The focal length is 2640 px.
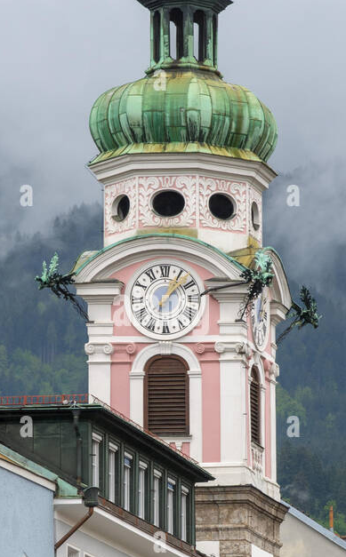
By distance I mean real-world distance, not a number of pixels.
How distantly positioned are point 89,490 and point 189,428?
26.2 m

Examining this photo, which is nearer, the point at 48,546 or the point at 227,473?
the point at 48,546

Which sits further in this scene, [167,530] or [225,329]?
[225,329]

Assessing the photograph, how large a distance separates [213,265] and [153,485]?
16.6 metres

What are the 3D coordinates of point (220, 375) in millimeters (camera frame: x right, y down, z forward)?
(1416, 2911, 79269)

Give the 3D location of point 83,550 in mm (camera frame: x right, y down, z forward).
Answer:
(-1886, 5712, 55290)

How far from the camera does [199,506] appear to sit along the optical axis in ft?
254

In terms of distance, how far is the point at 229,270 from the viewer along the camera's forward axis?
261 feet

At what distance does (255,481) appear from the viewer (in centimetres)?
7856

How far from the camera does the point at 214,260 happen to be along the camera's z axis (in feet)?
261

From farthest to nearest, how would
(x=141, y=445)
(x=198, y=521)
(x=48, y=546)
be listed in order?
(x=198, y=521), (x=141, y=445), (x=48, y=546)

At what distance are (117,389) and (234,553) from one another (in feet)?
21.7

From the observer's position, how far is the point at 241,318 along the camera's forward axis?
260 ft

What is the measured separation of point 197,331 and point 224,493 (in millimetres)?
5364

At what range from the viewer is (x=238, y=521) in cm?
7721

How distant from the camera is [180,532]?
219 feet

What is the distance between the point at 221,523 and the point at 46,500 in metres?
25.3

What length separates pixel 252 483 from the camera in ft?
255

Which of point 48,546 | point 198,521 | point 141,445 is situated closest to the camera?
point 48,546

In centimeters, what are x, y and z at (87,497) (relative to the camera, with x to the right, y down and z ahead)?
(-170, 438, 5261)

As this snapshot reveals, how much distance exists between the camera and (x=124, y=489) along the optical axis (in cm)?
6116

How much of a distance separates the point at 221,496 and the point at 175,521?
10.9 meters

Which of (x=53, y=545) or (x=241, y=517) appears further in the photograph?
(x=241, y=517)
